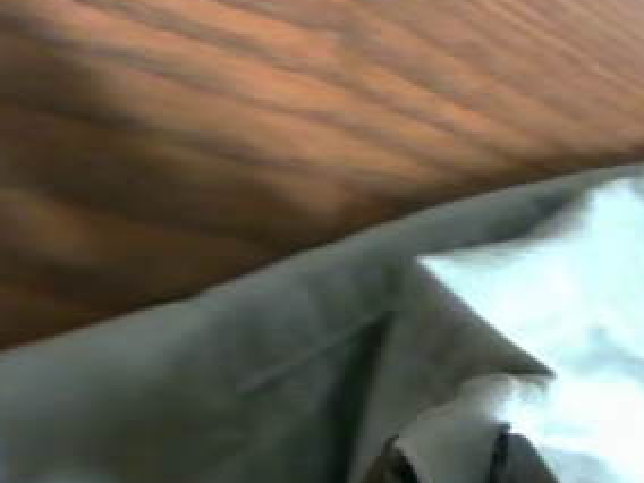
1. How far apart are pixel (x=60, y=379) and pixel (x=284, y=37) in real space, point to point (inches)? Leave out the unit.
3.2
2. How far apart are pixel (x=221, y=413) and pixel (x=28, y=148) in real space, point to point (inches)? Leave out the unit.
2.1
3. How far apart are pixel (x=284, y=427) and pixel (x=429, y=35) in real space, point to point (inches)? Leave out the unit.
4.2
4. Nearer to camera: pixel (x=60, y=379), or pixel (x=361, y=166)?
pixel (x=60, y=379)
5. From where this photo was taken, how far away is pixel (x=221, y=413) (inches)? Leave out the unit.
5.1
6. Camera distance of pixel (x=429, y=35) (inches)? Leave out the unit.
7.5
